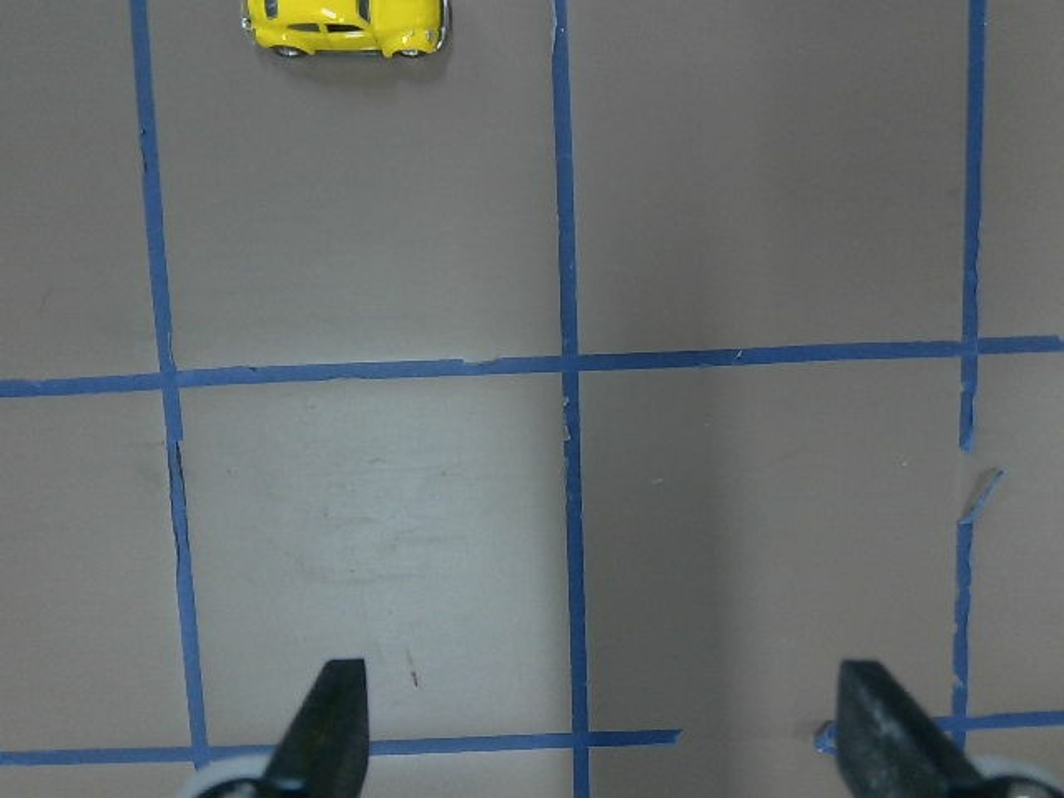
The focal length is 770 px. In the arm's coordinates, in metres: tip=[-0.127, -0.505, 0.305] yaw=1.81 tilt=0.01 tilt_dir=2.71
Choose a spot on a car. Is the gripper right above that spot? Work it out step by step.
Car: at (411, 29)
Going straight down, the gripper lands at: (555, 444)
Offset right in the image ~ -0.077 m
Offset up in the image ~ 0.237 m
Image right, in the arm's axes = (cos(yaw), sin(yaw)) = (cos(1.81), sin(1.81)) = (-0.237, 0.972)
Image up, in the arm's axes = (-sin(yaw), cos(yaw)) = (-0.972, -0.237)
Move = offset right * image right + offset up * image up = -0.077 * (-0.237, 0.972) + 0.237 * (-0.972, -0.237) = (-0.212, -0.131) m
Target = tip + move = (-0.127, -0.505) + (-0.212, -0.131) = (-0.339, -0.636) m
Length of the move = sqrt((-0.212)**2 + (-0.131)**2) = 0.249 m
Lined up (within 0.02 m)? 0.249 >= 0.02, so no
